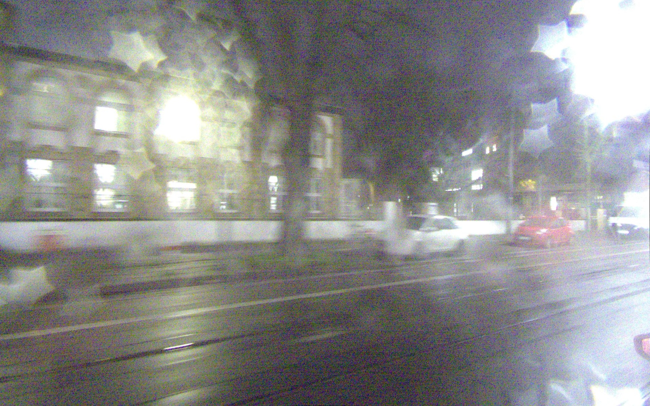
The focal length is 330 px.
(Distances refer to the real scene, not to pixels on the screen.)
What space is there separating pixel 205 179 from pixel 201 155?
1.27 m

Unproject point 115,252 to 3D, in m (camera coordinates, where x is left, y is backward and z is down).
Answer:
(6.81, -10.71, 1.46)

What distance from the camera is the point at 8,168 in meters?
14.0

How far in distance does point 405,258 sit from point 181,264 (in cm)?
668

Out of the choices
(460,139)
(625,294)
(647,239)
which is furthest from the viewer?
(460,139)

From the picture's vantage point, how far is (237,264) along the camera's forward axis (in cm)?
876

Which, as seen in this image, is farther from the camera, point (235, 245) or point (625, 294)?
point (235, 245)

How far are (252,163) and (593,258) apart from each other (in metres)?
16.1

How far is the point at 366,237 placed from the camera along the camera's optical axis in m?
10.9

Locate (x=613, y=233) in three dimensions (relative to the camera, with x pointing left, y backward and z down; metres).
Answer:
(-18.59, -21.68, 1.76)

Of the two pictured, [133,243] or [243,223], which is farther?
[243,223]

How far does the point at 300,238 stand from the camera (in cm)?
960

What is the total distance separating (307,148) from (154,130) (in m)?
10.9

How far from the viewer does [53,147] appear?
48.5 ft

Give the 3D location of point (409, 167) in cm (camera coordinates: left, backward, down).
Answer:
(-619, -2523, -278)

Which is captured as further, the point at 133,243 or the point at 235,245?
the point at 235,245

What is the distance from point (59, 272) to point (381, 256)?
860 cm

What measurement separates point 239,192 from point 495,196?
70399 mm

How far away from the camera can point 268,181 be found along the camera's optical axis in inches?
790

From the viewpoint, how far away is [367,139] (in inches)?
1497

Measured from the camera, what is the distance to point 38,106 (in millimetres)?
16517

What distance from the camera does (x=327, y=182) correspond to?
22050 millimetres

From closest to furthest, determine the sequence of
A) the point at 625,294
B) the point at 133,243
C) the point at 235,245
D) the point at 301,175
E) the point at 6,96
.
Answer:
the point at 625,294 < the point at 301,175 < the point at 133,243 < the point at 235,245 < the point at 6,96
